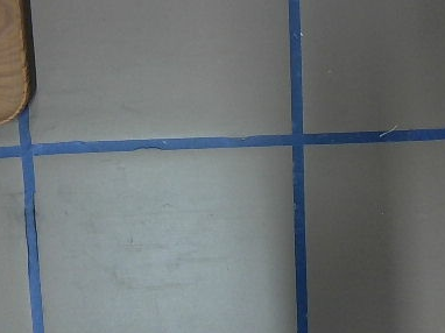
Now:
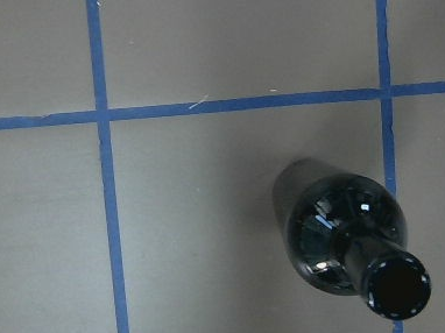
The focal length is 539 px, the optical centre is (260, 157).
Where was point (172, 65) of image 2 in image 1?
[367, 95]
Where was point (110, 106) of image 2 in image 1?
[305, 131]
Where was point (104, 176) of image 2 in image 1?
[295, 196]
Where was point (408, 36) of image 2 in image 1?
out of view
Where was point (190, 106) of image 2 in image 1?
[380, 134]
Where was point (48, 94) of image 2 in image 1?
[248, 118]
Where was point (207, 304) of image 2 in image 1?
[383, 323]
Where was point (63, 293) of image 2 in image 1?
[248, 305]
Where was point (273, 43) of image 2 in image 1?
out of view
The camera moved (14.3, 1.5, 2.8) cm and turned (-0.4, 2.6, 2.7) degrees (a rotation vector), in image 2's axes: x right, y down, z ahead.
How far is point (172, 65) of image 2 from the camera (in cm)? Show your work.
Same point in image 1: (367, 95)
Lens distortion: small
With the camera's turn undone = (367, 95) rotated by (0.4, -2.6, -2.7) degrees = (339, 87)
Parallax in x = 339 - 172 = 167 px
Pixels from centre = 339 - 260 = 79 px
Depth = (focal length × move right - pixels from centre × move ahead) / parallax = (539 × 14.3 - 79 × 2.8) / 167 = (7707.7 - 221.2) / 167 = 7486.5 / 167 = 44.8 cm
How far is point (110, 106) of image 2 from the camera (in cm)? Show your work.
Same point in image 1: (305, 131)
Lens distortion: small
With the camera's turn undone = (305, 131) rotated by (0.4, -2.6, -2.7) degrees = (279, 126)
Parallax in x = 279 - 110 = 169 px
Pixels from centre = 279 - 260 = 19 px
Depth = (focal length × move right - pixels from centre × move ahead) / parallax = (539 × 14.3 - 19 × 2.8) / 169 = (7707.7 - 53.2) / 169 = 7654.5 / 169 = 45.3 cm
